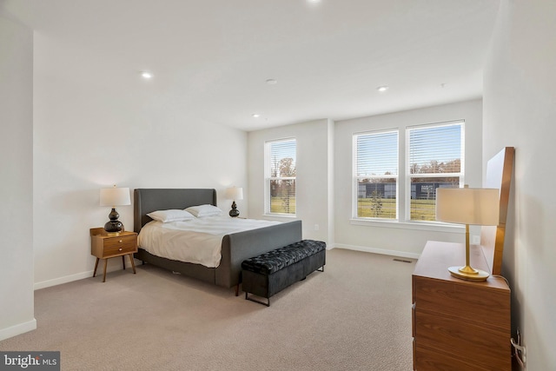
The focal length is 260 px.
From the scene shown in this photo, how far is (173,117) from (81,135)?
5.14 feet

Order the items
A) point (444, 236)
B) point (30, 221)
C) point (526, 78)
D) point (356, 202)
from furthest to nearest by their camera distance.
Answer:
point (356, 202)
point (444, 236)
point (30, 221)
point (526, 78)

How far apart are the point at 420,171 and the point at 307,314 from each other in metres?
3.40

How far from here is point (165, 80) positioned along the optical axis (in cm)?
338

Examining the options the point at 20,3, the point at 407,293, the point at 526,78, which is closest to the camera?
the point at 526,78

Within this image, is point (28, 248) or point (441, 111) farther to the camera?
point (441, 111)

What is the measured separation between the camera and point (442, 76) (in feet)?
10.7

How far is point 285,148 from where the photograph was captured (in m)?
6.02

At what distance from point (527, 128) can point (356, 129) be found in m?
3.93

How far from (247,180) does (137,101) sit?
3.04 meters

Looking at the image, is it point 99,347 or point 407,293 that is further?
point 407,293

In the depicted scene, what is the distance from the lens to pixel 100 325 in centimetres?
240

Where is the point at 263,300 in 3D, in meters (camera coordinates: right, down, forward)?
(-0.16, 1.31, 2.96)

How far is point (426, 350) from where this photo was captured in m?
1.57

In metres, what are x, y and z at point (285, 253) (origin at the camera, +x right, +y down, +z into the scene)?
(0.09, 0.86, 3.28)

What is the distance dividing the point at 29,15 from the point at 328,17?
244 cm

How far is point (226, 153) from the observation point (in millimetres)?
5938

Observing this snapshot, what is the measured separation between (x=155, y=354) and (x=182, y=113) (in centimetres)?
410

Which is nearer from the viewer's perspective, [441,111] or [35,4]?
[35,4]

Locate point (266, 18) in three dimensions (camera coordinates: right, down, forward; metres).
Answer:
(-0.10, -1.39, 2.16)

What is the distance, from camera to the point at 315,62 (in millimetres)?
2895

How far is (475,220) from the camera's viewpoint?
1.49 m

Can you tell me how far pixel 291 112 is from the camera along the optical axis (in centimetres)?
487
